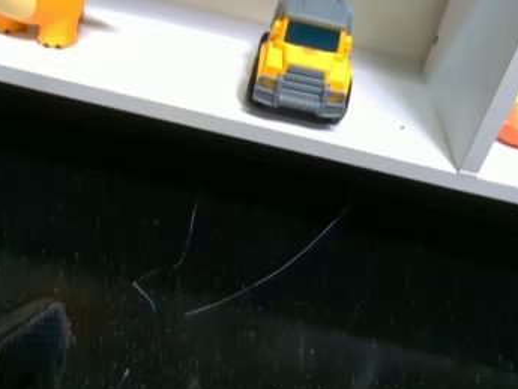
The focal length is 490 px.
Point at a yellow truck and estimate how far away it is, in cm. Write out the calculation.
Location: (301, 80)
Edge pixels: (261, 39), (348, 56)
Size in pixels = √((348 - 261)² + (56 - 39)²) = 89 px
Physical size ≈ 5.5 cm
Depth = focal length × physical size / size in pixels = 490 × 5.5 / 89 = 30.3 cm
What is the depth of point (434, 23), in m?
0.44
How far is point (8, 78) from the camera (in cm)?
30.1
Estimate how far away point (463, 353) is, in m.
0.30
